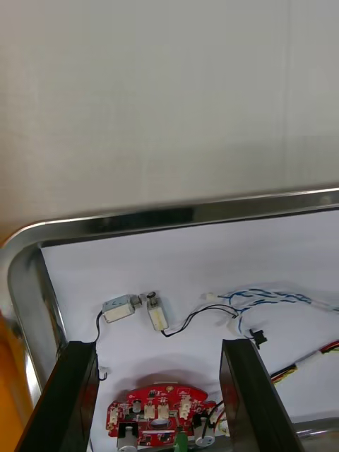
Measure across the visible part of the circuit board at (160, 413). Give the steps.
Actual size ≈ 9.0 cm
Opposite edges: (106, 423), (214, 405)
Size in pixels = sqrt((214 - 106)^2 + (423 - 405)^2) = 109 px
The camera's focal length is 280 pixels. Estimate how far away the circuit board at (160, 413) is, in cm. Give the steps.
Distance from the camera = focal length * actual size / size in pixels = 280 * 9.0 / 109 = 23.1 cm
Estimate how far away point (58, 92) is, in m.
0.16
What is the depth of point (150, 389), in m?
0.21
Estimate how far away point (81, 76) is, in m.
0.16
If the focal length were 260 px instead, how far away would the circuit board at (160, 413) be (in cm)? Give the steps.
Distance from the camera = focal length * actual size / size in pixels = 260 * 9.0 / 109 = 21.5 cm
